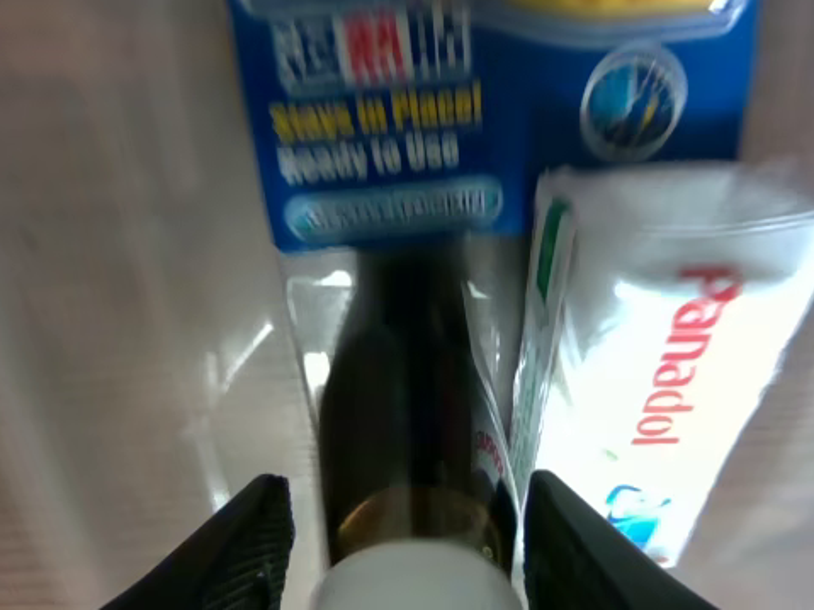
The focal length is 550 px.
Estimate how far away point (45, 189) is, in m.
0.15
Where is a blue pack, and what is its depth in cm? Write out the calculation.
Pixel: (425, 99)
Edges: (250, 126), (740, 126)
Span in pixels = 740 − 250 = 490 px
True span ≈ 10.0 cm
Depth = focal length × true span ÷ span in pixels = 550 × 10.0 ÷ 490 = 11.2 cm
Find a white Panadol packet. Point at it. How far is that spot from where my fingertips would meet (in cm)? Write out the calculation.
Where the fingertips would meet: pixel (387, 500), depth ≈ 9.5 cm
White Panadol packet: pixel (685, 250), depth ≈ 9.3 cm
Forward = object depth − fingertip depth = 9.3 − 9.5 = -0.2 cm
Right of the fingertips ≈ 5.1 cm
Down from the fingertips ≈ -4.3 cm
Total distance = √(forward² + right² + down²) = √((-0.2)² + 5.1² + (-4.3)²) = 6.7 cm
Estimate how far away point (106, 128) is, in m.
0.14
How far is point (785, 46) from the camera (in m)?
0.14
